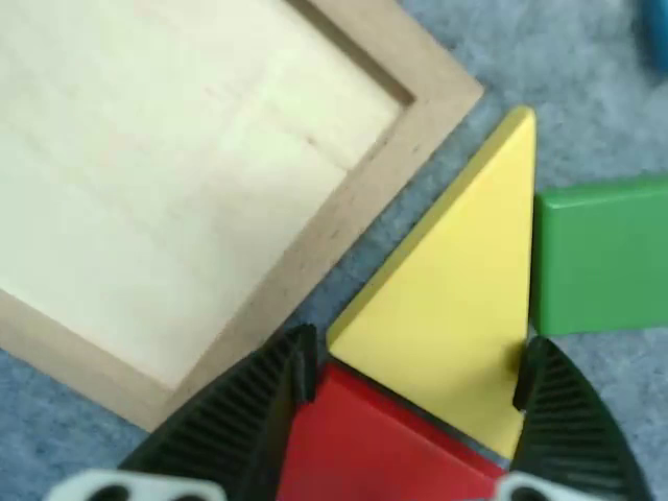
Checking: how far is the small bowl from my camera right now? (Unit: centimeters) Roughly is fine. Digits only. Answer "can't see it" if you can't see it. can't see it
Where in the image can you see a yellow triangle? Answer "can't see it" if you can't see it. column 458, row 291
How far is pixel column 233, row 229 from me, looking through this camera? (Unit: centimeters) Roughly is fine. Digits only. 11
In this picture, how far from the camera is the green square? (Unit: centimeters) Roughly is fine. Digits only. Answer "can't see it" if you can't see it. 11
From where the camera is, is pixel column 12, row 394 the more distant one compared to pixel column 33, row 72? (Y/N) Y
